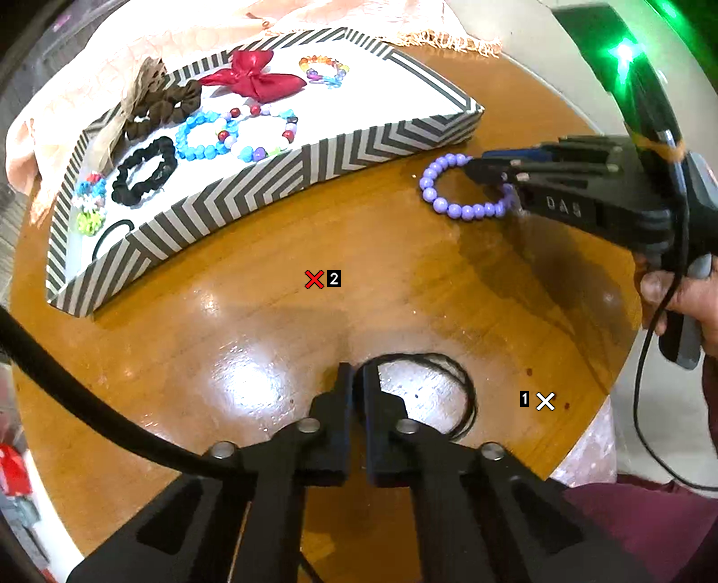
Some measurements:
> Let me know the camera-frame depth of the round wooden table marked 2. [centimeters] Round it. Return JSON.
{"estimate_cm": 14}
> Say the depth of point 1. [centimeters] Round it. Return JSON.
{"estimate_cm": 13}
